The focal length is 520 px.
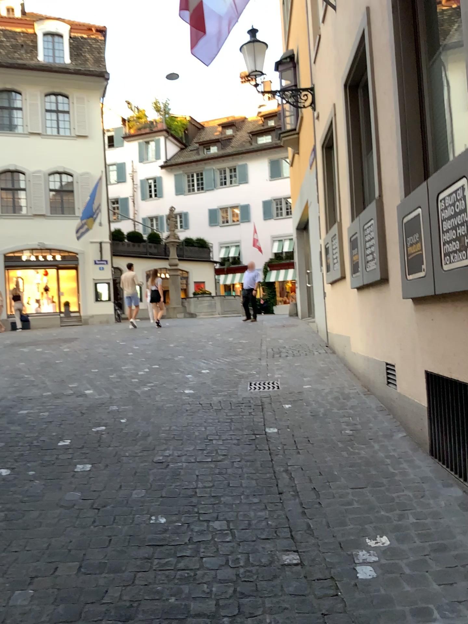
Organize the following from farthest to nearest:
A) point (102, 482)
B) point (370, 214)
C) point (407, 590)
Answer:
point (370, 214), point (102, 482), point (407, 590)

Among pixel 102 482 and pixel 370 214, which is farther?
pixel 370 214

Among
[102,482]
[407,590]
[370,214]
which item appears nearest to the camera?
[407,590]

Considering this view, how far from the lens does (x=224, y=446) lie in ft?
13.1

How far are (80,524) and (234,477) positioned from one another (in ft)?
3.37

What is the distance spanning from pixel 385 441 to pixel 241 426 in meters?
1.21

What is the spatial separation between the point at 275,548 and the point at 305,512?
408 millimetres

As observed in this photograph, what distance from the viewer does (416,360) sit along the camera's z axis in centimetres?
369

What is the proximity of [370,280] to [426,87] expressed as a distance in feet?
5.76

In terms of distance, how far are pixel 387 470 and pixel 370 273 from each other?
2.04m

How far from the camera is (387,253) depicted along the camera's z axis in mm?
4215

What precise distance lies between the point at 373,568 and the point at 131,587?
3.51 feet

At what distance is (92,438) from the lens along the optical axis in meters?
4.16

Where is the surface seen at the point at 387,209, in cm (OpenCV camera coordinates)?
(122, -75, 410)

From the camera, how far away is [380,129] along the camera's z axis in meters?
4.09

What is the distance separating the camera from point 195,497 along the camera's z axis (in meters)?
3.12

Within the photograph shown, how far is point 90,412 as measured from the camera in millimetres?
4902

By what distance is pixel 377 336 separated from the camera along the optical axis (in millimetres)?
4859

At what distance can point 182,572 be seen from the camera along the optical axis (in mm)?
2357

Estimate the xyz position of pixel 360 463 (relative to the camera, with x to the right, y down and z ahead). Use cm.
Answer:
(87, 107, 353)

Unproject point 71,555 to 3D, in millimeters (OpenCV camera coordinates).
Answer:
(-781, 1206, 2510)

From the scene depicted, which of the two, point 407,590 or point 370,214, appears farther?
point 370,214
